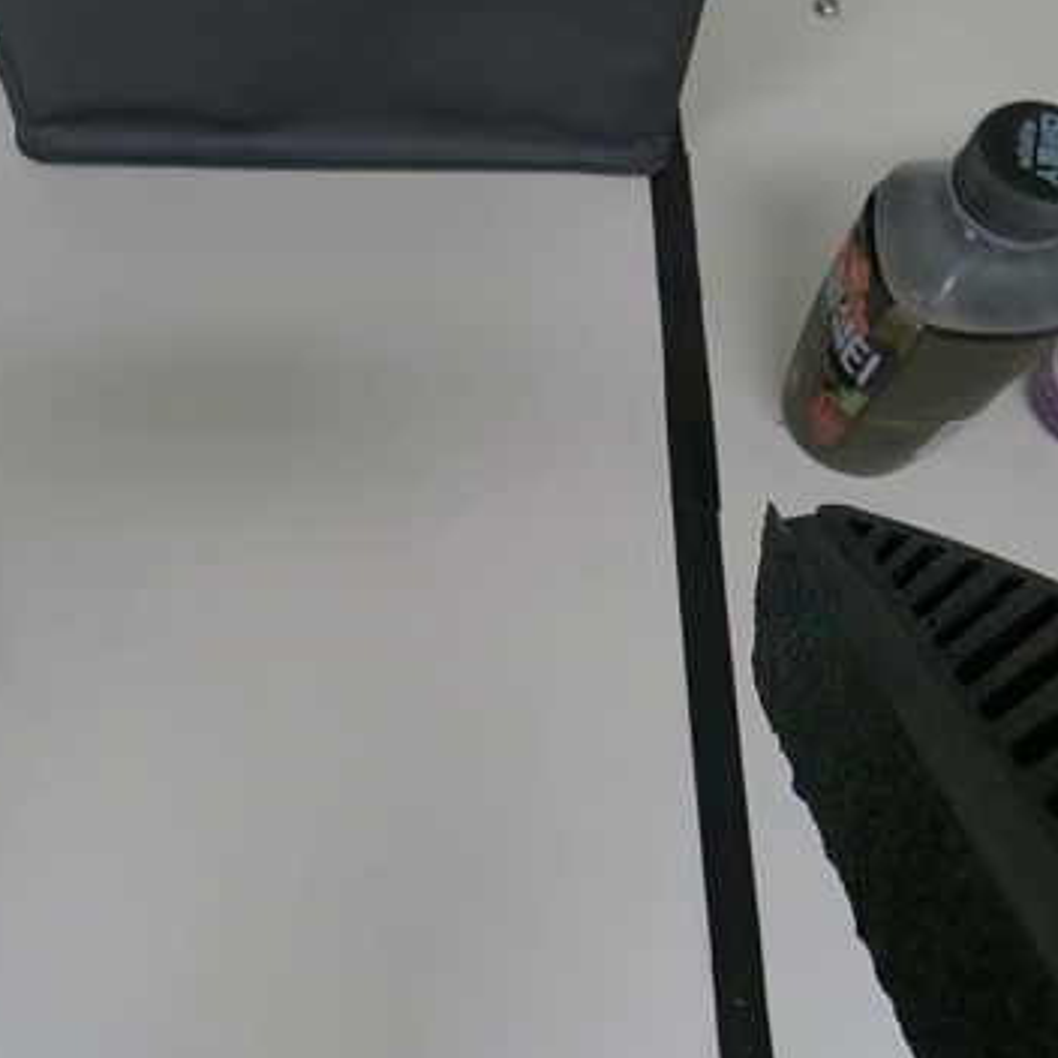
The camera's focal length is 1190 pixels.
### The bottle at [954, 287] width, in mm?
Approx. 73 mm

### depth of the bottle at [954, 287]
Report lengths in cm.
Approx. 37.1 cm

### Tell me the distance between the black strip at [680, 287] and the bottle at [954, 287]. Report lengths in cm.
Approx. 16.2 cm

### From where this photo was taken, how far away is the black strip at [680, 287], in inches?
Approx. 20.5 in

